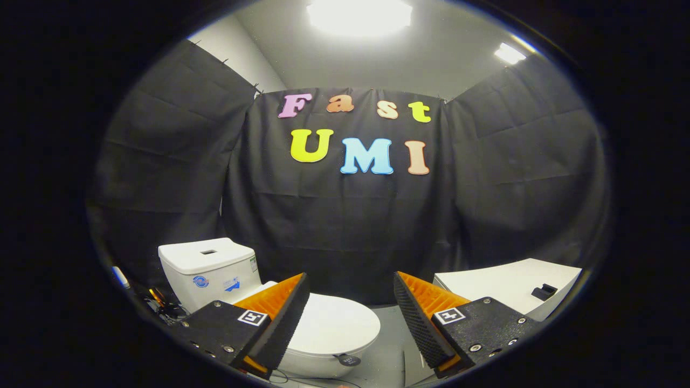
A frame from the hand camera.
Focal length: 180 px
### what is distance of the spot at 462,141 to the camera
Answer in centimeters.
It's roughly 108.0 centimeters from the lens.

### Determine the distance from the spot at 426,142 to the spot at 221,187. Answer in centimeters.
Around 156.2 centimeters, point to point.

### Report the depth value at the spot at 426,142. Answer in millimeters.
Looks like 1192 millimeters.

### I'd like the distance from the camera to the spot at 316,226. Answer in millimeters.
Its depth is about 1114 millimeters.

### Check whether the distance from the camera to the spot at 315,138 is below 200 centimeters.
yes

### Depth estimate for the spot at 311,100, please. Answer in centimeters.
It's 119.1 centimeters away.

